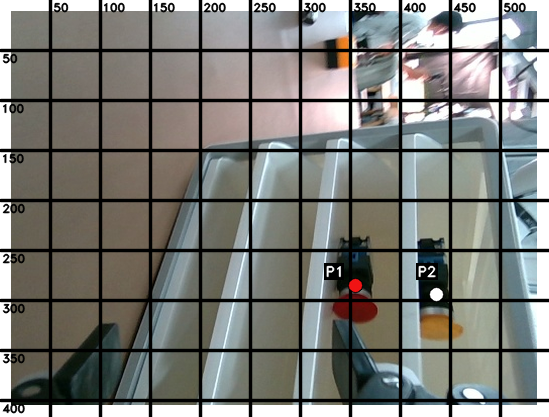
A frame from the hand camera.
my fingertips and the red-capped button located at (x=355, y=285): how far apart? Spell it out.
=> Twenty-one centimetres
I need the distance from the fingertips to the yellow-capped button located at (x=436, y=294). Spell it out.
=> Twenty centimetres
